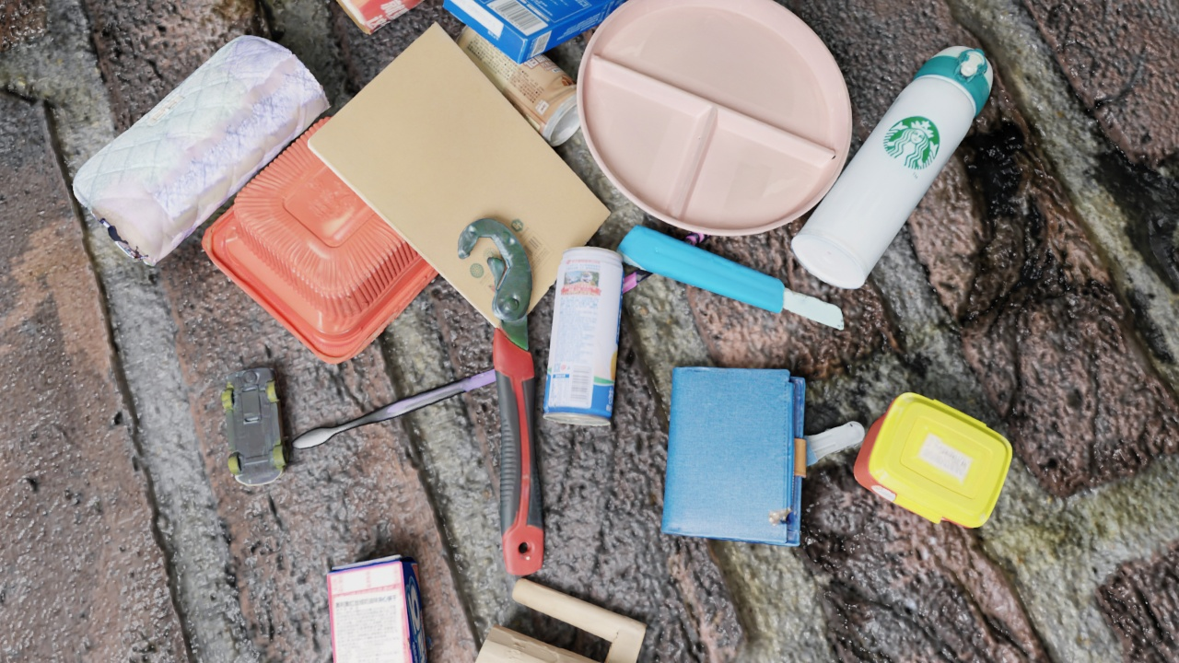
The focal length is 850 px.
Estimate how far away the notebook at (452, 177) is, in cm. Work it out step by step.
Edge pixels: (369, 82), (553, 284)
Actual size across the line of sight ≈ 21.4 cm
Apparent size = √((553 - 369)² + (284 - 82)²) = 273 px
Depth = focal length · actual size / apparent size = 850 · 21.4 / 273 = 66.6 cm
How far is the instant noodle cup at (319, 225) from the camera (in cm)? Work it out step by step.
Edge pixels: (256, 175), (392, 321)
Actual size across the line of sight ≈ 16.0 cm
Apparent size = √((392 - 256)² + (321 - 175)²) = 200 px
Depth = focal length · actual size / apparent size = 850 · 16.0 / 200 = 68.0 cm
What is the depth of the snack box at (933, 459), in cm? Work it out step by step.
Edge pixels: (867, 432), (1000, 494)
Actual size across the line of sight ≈ 10.9 cm
Apparent size = √((1000 - 867)² + (494 - 432)²) = 147 px
Depth = focal length · actual size / apparent size = 850 · 10.9 / 147 = 63.0 cm
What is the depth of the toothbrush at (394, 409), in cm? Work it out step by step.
Edge pixels: (292, 445), (495, 373)
Actual size across the line of sight ≈ 17.2 cm
Apparent size = √((495 - 292)² + (445 - 373)²) = 215 px
Depth = focal length · actual size / apparent size = 850 · 17.2 / 215 = 68.0 cm
